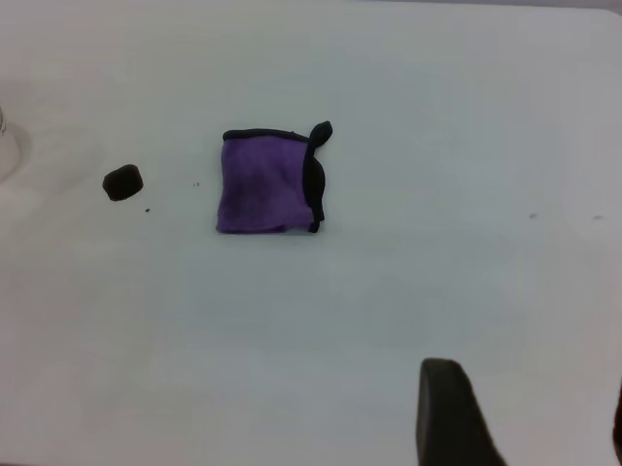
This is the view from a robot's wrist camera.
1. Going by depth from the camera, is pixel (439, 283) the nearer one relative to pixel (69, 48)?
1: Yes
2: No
1
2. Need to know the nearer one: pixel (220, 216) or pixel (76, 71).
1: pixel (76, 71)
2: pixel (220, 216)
2
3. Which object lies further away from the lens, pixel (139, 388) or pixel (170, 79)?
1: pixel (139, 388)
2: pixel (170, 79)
2
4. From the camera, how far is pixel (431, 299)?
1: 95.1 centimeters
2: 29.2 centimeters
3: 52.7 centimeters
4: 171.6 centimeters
3
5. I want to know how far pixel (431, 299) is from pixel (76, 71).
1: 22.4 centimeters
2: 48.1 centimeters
2
